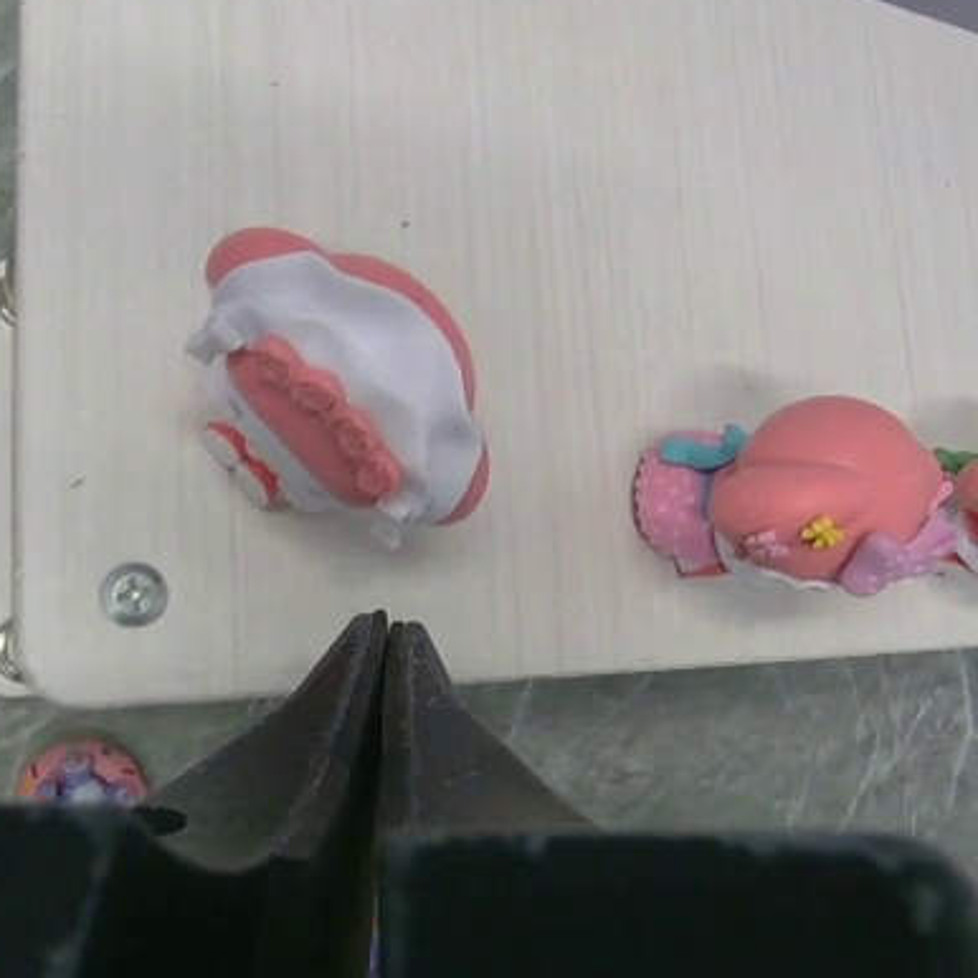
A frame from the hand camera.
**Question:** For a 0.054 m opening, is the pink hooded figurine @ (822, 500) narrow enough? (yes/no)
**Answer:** yes

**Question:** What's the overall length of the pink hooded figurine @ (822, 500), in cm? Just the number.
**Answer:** 6.4

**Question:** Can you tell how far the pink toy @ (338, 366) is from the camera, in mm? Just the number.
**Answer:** 145

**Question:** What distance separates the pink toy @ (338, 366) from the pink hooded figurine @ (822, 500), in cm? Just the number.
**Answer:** 9.9

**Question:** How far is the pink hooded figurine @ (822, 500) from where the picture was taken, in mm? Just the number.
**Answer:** 187

